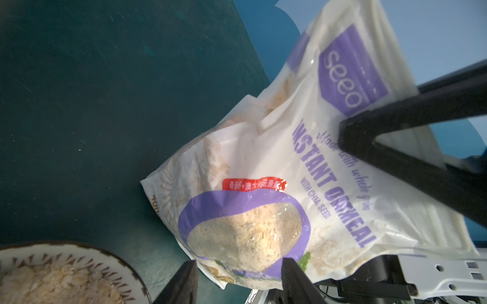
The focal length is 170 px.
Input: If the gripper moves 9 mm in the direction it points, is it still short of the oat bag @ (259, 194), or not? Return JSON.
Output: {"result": true}
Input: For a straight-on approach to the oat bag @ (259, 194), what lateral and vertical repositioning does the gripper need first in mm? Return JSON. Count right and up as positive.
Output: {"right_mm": 11, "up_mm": 27}
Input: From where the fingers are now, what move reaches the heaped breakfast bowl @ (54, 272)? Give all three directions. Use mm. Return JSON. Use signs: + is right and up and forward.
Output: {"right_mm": -100, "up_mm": -2, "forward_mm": -5}
